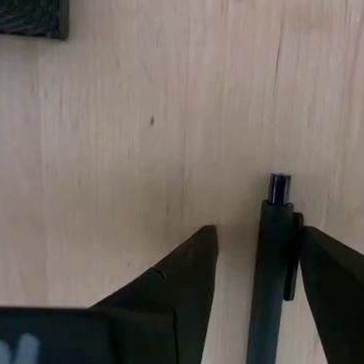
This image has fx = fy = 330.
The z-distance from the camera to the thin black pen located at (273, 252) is 90 millimeters.
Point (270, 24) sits 82 millimeters from the camera.
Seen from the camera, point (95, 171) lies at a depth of 95 millimeters.
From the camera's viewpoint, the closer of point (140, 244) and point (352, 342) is point (352, 342).
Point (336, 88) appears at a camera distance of 82 millimeters.
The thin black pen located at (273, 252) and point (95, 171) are 55 millimeters apart.
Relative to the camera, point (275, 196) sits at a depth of 89 millimeters.
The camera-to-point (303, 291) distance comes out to 94 millimeters.
